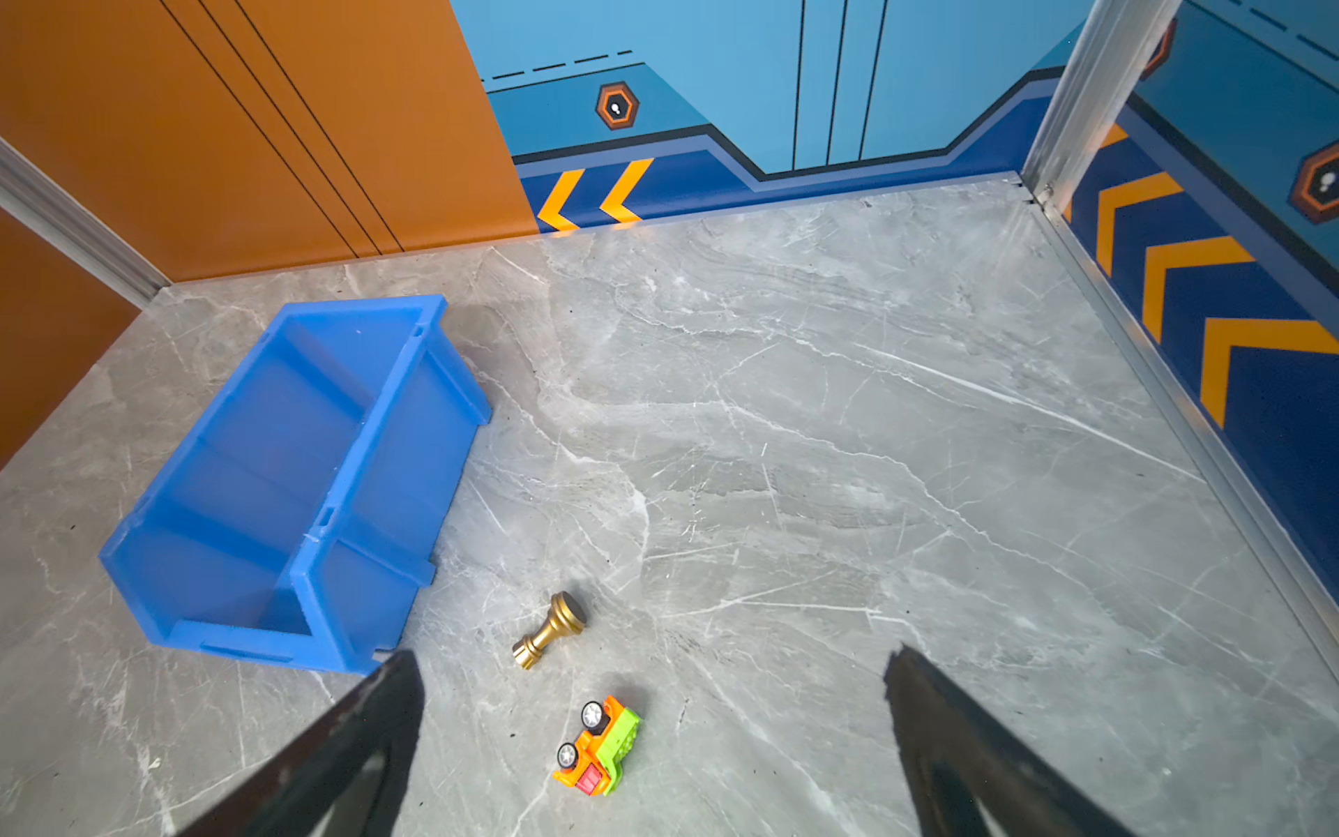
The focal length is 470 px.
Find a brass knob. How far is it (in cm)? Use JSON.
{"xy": [547, 637], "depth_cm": 31.0}
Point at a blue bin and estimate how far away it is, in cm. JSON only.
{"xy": [312, 550], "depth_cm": 26.1}
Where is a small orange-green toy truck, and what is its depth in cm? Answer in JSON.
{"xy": [598, 745], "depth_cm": 26.3}
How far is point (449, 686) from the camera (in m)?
0.319
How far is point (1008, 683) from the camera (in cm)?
26.6
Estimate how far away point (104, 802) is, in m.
0.318
